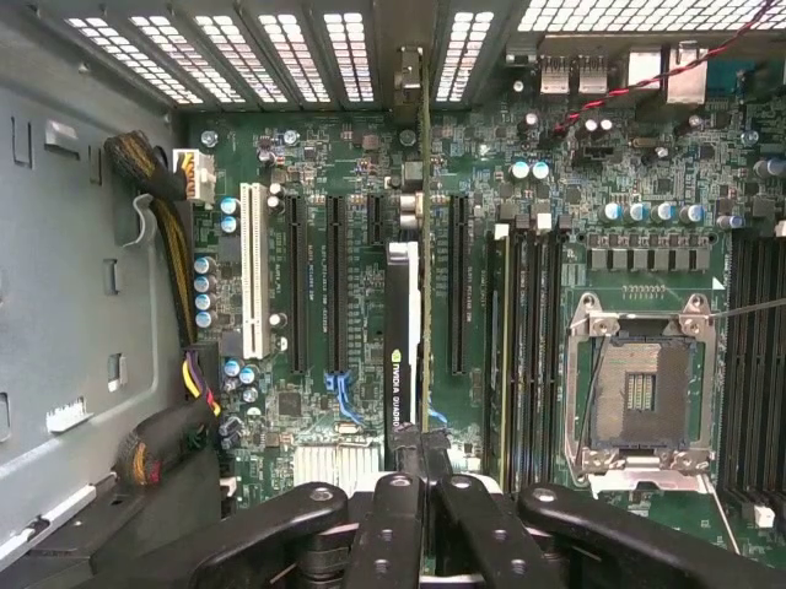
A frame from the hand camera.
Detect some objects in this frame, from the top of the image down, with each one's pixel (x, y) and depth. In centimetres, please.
1. black cable bundle: [132, 155], 17.7 cm
2. green motherboard: [575, 282], 24.6 cm
3. blue cable: [333, 383], 24.5 cm
4. black cable bundle: [159, 443], 18.8 cm

